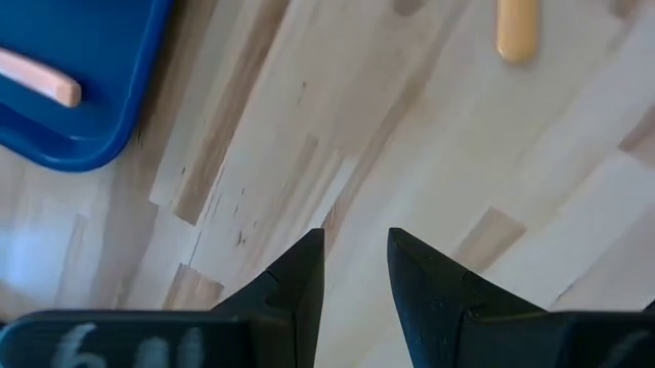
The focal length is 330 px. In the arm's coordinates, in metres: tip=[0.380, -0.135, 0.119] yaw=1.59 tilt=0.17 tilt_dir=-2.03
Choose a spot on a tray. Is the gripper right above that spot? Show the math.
Tray: at (92, 37)
Going straight down, the gripper lands at: (373, 165)
Gap right in the image ≈ -0.199 m
Gap up in the image ≈ 0.089 m
Image right, in the arm's axes = (cos(yaw), sin(yaw)) = (cos(1.59), sin(1.59)) = (-0.019, 1.000)
Image up, in the arm's axes = (-sin(yaw), cos(yaw)) = (-1.000, -0.019)
Move = gap right × image right + gap up × image up = -0.199 × (-0.019, 1.000) + 0.089 × (-1.000, -0.019) = (-0.085, -0.201) m
Target = tip + move = (0.380, -0.135) + (-0.085, -0.201) = (0.295, -0.336) m
Distance to move = √((-0.085)² + (-0.201)²) = 0.218 m
Lined up (within 0.02 m)? 0.218 ≥ 0.02, so no
